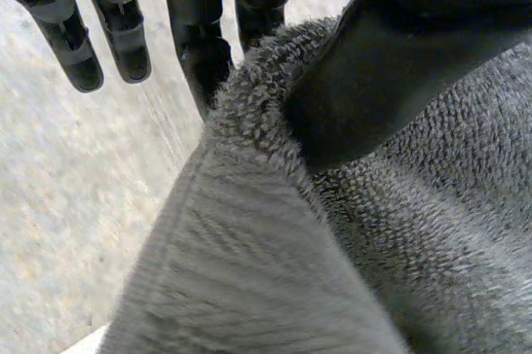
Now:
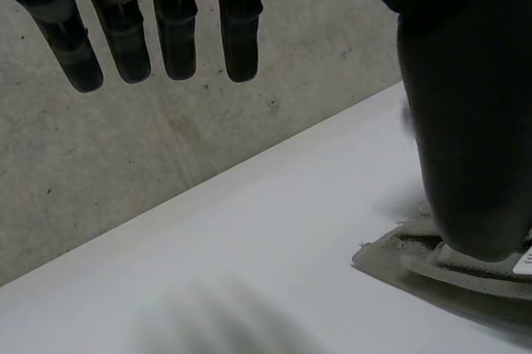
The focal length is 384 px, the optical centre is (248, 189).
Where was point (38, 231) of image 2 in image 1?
[92, 298]
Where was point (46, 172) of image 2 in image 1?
[98, 242]
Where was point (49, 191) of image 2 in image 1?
[101, 259]
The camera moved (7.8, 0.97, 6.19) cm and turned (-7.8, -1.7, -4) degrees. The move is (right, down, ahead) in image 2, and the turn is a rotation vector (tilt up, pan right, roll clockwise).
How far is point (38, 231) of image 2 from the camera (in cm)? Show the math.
Same point in image 1: (92, 298)
Lens distortion: small
With the camera's turn undone = (92, 298) rotated by (7.8, 1.7, 4) degrees = (104, 232)
Disparity in x = 104 - 38 = 66 px
Pixels from centre = 104 - 248 = -144 px
Depth = (focal length × move right - pixels from centre × move ahead) / disparity = (384 × 7.8 - (-144) × 6.19) / 66 = (2995.2 - (-891.36)) / 66 = 3886.56 / 66 = 58.9 cm
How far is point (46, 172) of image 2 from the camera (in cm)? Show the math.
Same point in image 1: (98, 242)
Lens distortion: small
With the camera's turn undone = (98, 242) rotated by (7.8, 1.7, 4) degrees = (111, 179)
Disparity in x = 111 - 46 = 65 px
Pixels from centre = 111 - 248 = -137 px
Depth = (focal length × move right - pixels from centre × move ahead) / disparity = (384 × 7.8 - (-137) × 6.19) / 65 = (2995.2 - (-848.03)) / 65 = 3843.23 / 65 = 59.1 cm
